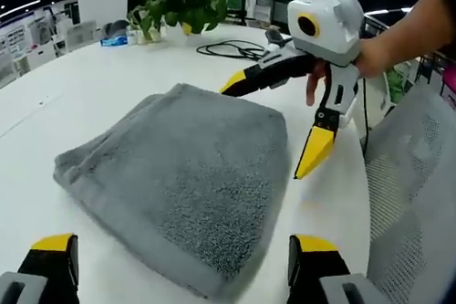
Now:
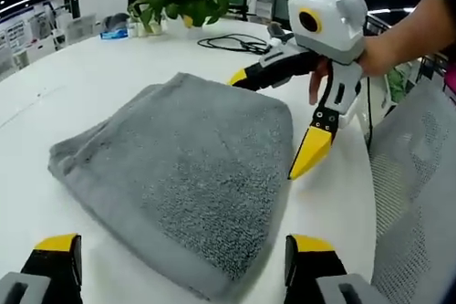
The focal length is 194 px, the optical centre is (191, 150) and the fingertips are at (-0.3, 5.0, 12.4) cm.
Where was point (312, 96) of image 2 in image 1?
[309, 97]
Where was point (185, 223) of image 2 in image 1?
[183, 227]
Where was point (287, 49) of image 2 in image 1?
[285, 52]
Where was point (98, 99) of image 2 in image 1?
[99, 109]
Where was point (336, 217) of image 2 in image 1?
[331, 220]
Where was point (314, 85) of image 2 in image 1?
[311, 86]
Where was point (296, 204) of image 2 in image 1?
[291, 208]
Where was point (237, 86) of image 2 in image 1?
[234, 95]
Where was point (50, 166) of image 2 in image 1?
[55, 175]
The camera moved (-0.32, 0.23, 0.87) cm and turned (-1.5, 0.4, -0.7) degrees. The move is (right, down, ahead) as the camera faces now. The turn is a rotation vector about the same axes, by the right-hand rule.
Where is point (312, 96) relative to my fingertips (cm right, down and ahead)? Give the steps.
In image 1: (309, 97)
Lens distortion: too large to triangulate
Depth ≈ 21.0 cm
Right of the camera ≈ 15.8 cm
Down from the camera ≈ -7.1 cm
From the fingertips = (right, down, depth) - fingertips = (15.8, -7.1, 21.0) - (-0.3, 5.0, 12.4) = (16.1, -12.1, 8.6) cm
Between the fingers? no
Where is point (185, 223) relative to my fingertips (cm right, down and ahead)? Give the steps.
In image 1: (183, 227)
Lens distortion: small
Corrected for the turn = (183, 227) rotated by (1.5, -0.4, 0.7) degrees = (181, 221)
Disparity in x = 181 - 185 = -4 px, too small to triangulate
Depth ≈ 10.9 cm
Right of the camera = (x - centre x) × depth / focal length = (185 - 191) × 10.9 / 194 = -0.3 cm
Down from the camera = (y - centre y) × depth / focal length = (223 - 150) × 10.9 / 194 = 4.1 cm
From the fingertips = (right, down, depth) - fingertips = (-0.3, 4.1, 10.9) - (-0.3, 5.0, 12.4) = (0.0, -0.9, -1.5) cm
Between the fingers? yes
